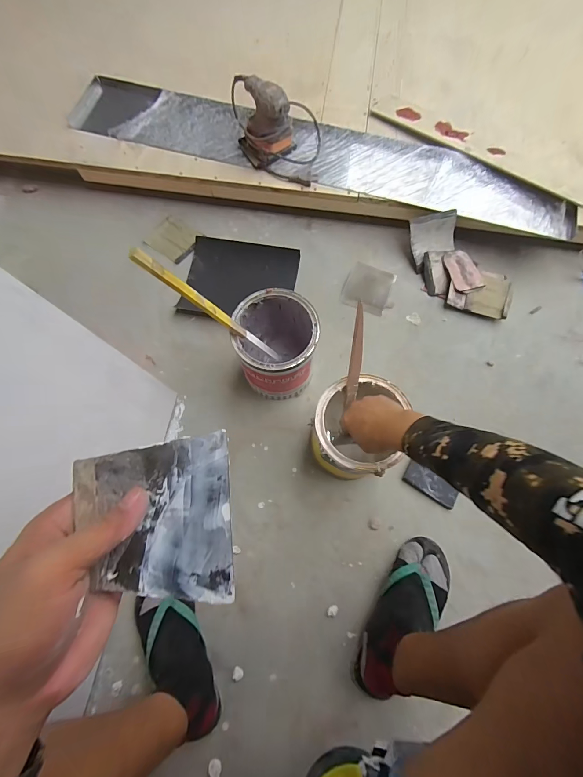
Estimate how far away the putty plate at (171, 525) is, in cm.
22.1
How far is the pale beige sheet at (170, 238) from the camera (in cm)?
88.1
